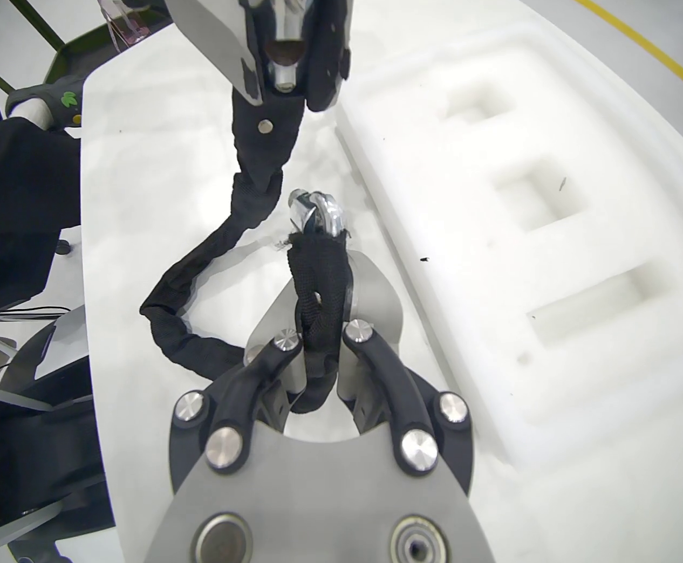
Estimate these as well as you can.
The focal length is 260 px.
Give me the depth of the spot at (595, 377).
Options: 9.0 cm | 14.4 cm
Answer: 14.4 cm
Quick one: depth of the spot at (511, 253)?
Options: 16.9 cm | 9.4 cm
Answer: 16.9 cm
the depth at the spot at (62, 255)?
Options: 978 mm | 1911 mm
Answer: 978 mm
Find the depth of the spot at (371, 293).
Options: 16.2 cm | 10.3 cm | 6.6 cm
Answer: 10.3 cm
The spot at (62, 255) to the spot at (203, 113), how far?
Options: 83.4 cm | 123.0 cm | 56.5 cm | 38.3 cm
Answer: 123.0 cm
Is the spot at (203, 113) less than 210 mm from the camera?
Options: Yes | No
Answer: No
